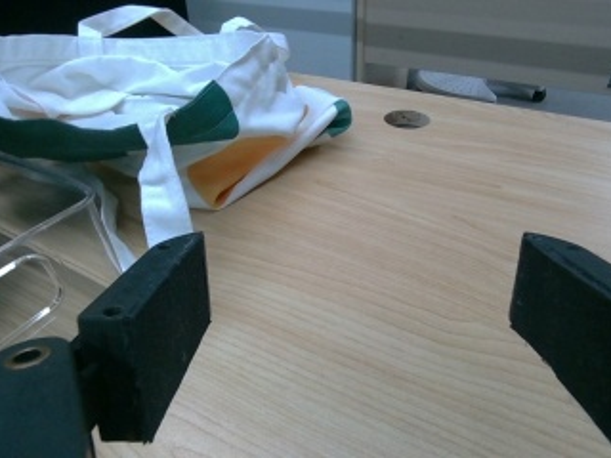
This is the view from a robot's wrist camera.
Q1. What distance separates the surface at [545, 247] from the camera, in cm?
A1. 8.6 centimeters or so.

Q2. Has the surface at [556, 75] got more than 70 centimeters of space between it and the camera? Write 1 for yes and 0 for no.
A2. 1

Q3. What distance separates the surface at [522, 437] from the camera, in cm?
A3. I'd estimate 17.9 centimeters.

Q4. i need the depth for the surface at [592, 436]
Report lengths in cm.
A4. 17.8 centimeters or so.

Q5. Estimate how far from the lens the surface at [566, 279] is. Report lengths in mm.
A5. About 78 millimeters from the camera.

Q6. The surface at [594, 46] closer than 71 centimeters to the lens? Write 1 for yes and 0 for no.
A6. 0

